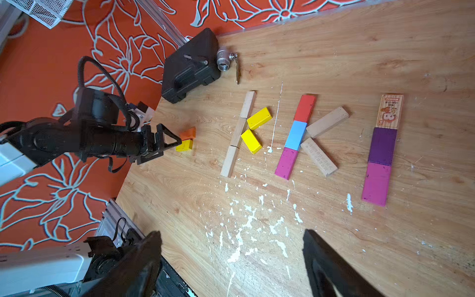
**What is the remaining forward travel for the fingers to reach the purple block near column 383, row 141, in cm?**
19.2

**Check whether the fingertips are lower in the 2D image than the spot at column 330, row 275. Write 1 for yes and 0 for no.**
0

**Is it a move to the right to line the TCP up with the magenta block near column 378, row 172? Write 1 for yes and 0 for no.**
1

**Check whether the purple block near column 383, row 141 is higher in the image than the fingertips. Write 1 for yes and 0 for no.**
1

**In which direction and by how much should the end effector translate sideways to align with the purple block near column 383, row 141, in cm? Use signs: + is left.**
-25.3

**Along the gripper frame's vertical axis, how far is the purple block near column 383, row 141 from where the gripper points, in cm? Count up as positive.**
-3.3

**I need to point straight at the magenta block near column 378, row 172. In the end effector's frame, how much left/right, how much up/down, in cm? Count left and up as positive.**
(-23.6, -7.0)

